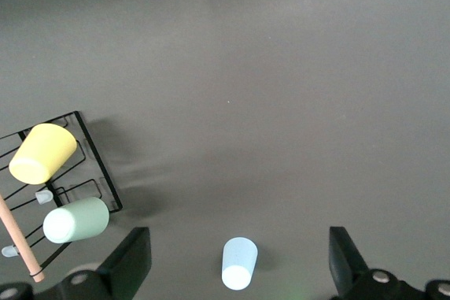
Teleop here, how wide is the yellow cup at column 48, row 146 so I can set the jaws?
7 centimetres.
